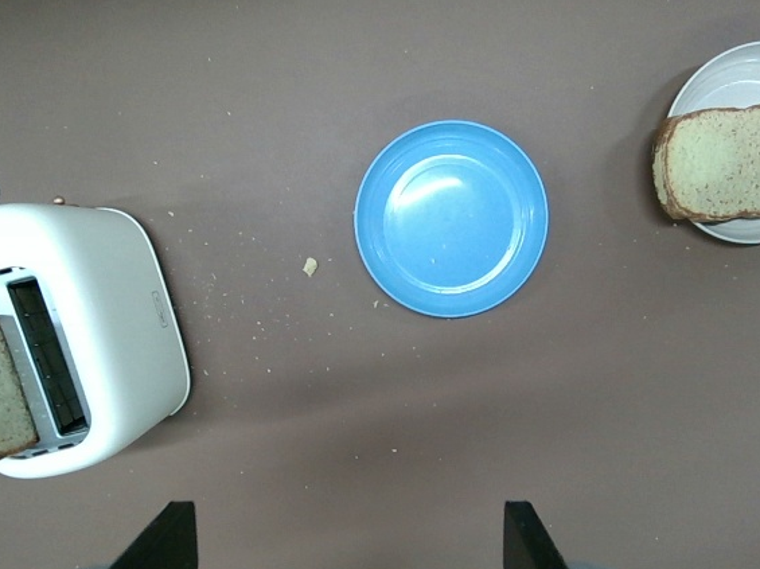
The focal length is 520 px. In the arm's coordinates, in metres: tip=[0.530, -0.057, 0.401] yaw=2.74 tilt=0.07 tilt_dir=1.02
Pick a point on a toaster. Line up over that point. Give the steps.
Toaster: pixel (67, 276)
Where the gripper would land: (379, 311)
Error right in the picture ≈ -0.239 m
Error up in the picture ≈ 0.056 m
Picture right, in the arm's axes = (cos(yaw), sin(yaw)) = (cos(2.74), sin(2.74)) = (-0.920, 0.391)
Picture up, in the arm's axes = (-sin(yaw), cos(yaw)) = (-0.391, -0.920)
Move = error right × picture right + error up × picture up = -0.239 × (-0.920, 0.391) + 0.056 × (-0.391, -0.920) = (0.198, -0.145) m
New position = tip + move = (0.530, -0.057) + (0.198, -0.145) = (0.728, -0.202) m
Distance to move = √(0.198² + (-0.145)²) = 0.245 m
Lined up before moving (within 0.02 m)? 0.245 ≥ 0.02, so no
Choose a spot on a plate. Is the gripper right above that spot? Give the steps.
Plate: pixel (451, 211)
Where the gripper would land: (379, 311)
Error right in the picture ≈ 0.076 m
Error up in the picture ≈ 0.104 m
Picture right, in the arm's axes = (cos(yaw), sin(yaw)) = (cos(2.74), sin(2.74)) = (-0.920, 0.391)
Picture up, in the arm's axes = (-sin(yaw), cos(yaw)) = (-0.391, -0.920)
Move = error right × picture right + error up × picture up = 0.076 × (-0.920, 0.391) + 0.104 × (-0.391, -0.920) = (-0.111, -0.066) m
New position = tip + move = (0.530, -0.057) + (-0.111, -0.066) = (0.419, -0.123) m
Distance to move = √((-0.111)² + (-0.066)²) = 0.129 m
Lined up (within 0.02 m)? 0.129 ≥ 0.02, so no
